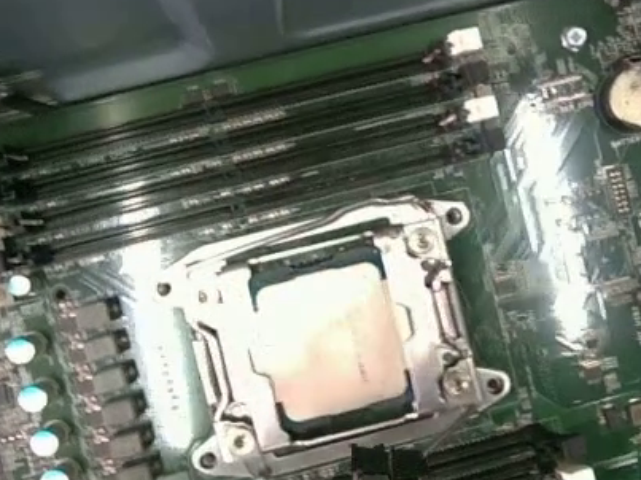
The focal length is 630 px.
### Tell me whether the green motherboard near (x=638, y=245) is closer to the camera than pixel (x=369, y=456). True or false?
False

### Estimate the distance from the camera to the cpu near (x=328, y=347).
Around 19.5 cm

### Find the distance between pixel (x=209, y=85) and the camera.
Around 20.1 cm

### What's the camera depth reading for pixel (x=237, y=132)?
Around 20.1 cm

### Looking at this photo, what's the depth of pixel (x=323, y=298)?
Around 19.5 cm

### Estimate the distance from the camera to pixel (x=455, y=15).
Around 20.0 cm

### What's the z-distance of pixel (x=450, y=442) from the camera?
Around 20.3 cm

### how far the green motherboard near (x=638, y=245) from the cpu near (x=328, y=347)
Around 10.8 cm

